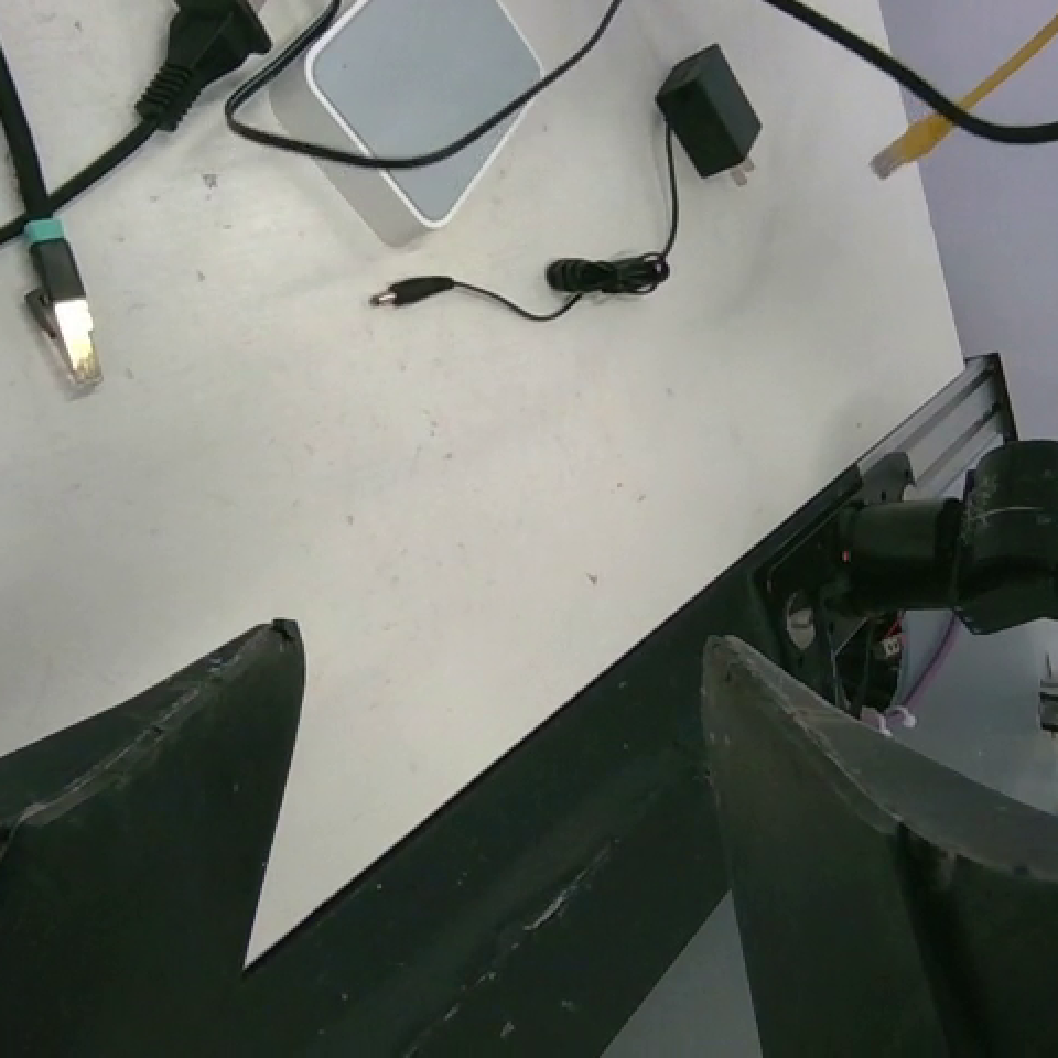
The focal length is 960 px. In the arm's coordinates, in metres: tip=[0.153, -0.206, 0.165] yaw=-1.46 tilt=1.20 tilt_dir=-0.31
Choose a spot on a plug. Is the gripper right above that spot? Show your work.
Plug: pixel (713, 122)
Spot straight below the gripper: (94, 653)
Gap right in the image: about 0.261 m
Gap up in the image: about 0.257 m
Image right, in the arm's axes = (cos(yaw), sin(yaw)) = (cos(-1.46), sin(-1.46)) = (0.111, -0.994)
Image up, in the arm's axes = (-sin(yaw), cos(yaw)) = (0.994, 0.111)
Move = gap right * image right + gap up * image up = 0.261 * (0.111, -0.994) + 0.257 * (0.994, 0.111) = (0.284, -0.231) m
Target = tip + move = (0.153, -0.206) + (0.284, -0.231) = (0.437, -0.437) m
Length of the move = sqrt(0.284^2 + (-0.231)^2) = 0.366 m
Lined up (within 0.02 m)? 0.366 >= 0.02, so no
